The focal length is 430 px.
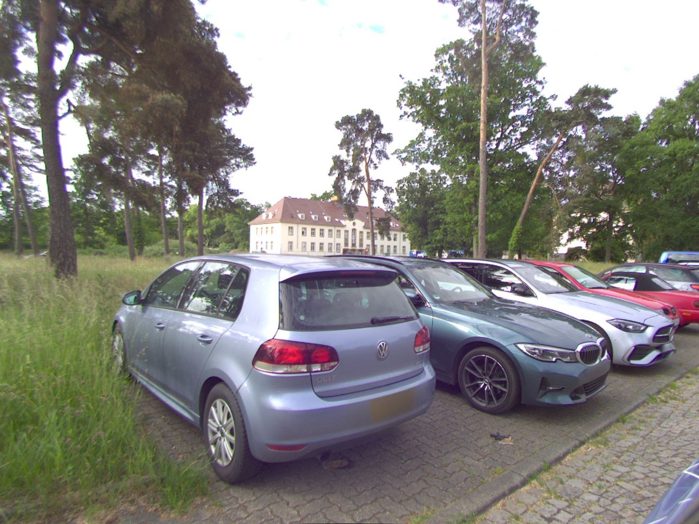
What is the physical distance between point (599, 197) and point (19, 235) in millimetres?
62536

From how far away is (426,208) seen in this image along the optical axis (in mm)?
76555

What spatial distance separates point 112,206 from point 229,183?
136ft

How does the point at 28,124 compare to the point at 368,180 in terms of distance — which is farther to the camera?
the point at 368,180

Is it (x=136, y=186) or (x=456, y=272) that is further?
(x=136, y=186)

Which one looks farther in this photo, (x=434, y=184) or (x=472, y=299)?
(x=434, y=184)

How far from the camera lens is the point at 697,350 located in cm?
746

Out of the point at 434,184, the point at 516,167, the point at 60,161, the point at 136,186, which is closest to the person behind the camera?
the point at 136,186

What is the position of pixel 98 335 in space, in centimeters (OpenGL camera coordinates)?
(-316, -89, -545)

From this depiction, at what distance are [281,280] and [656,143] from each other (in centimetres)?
7405

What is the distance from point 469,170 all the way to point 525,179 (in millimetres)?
6786

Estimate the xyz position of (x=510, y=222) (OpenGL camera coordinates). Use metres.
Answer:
(18.63, 4.48, -50.30)

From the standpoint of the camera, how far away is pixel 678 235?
57831mm

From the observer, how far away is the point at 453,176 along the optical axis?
50.3 meters

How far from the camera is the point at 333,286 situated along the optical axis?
9.87 ft

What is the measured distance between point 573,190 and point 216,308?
1995 inches

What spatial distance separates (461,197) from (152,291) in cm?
5091

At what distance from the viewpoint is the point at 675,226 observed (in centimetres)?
5204

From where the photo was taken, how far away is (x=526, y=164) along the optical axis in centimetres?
5559

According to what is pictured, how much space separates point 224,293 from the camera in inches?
128

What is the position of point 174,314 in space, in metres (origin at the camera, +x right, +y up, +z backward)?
(-1.55, -0.44, -3.82)

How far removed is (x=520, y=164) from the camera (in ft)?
181

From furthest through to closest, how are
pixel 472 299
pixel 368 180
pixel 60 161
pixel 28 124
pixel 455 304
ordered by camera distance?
pixel 368 180
pixel 60 161
pixel 28 124
pixel 472 299
pixel 455 304
